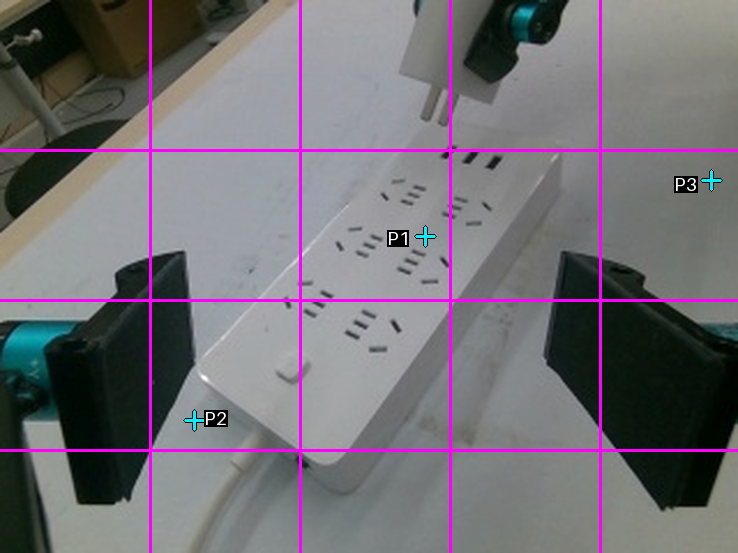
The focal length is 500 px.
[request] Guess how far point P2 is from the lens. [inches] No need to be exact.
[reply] About 9 inches.
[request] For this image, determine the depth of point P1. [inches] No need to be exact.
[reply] About 10 inches.
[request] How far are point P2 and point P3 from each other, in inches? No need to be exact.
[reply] About 12 inches.
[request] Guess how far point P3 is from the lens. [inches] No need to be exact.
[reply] About 11 inches.
